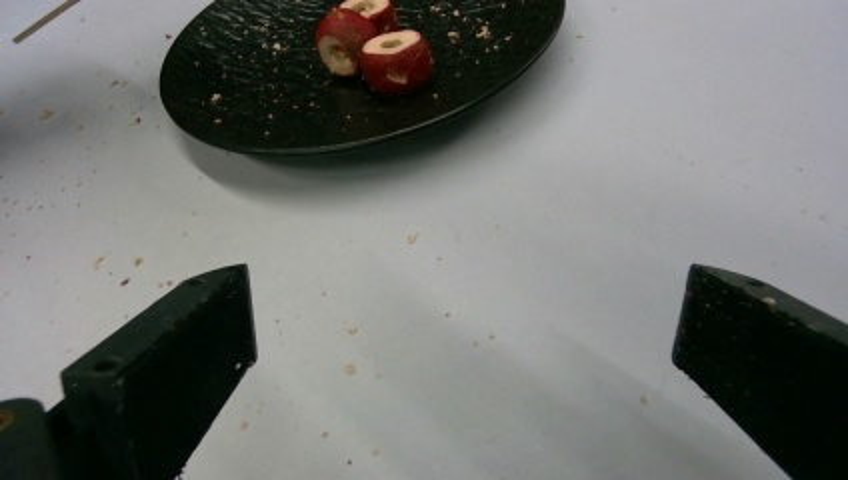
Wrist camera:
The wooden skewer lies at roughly three hundred forty-seven millimetres from the camera.
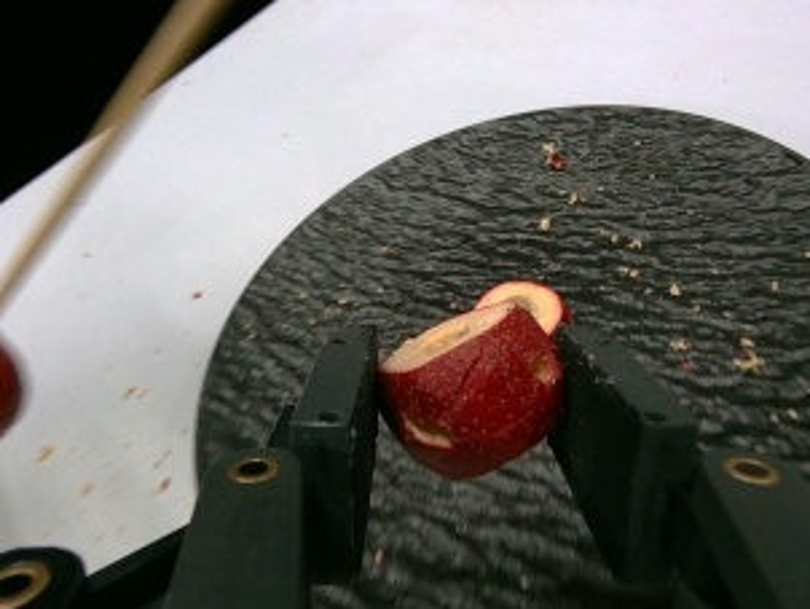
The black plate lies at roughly one hundred eighty-eight millimetres from the camera.
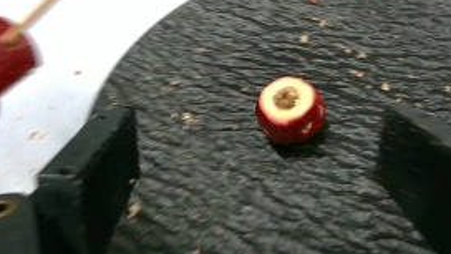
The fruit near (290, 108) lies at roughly one hundred sixty-one millimetres from the camera.
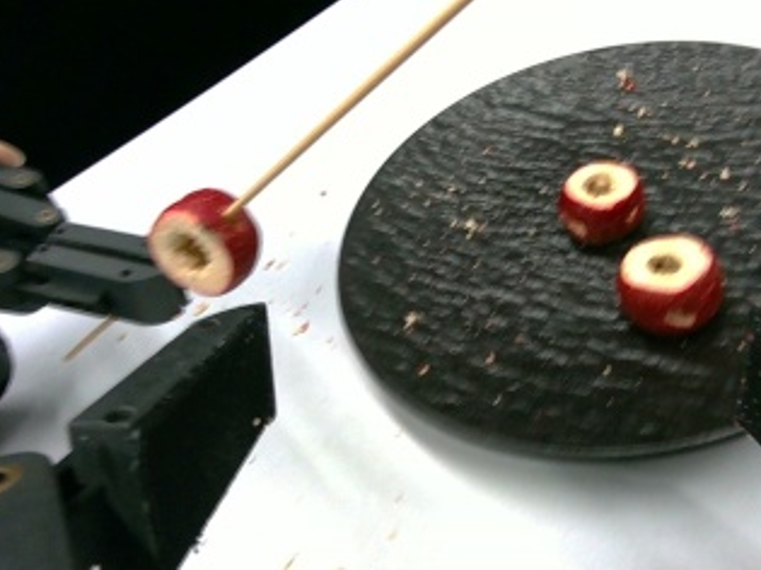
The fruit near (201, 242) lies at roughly one hundred forty-one millimetres from the camera.
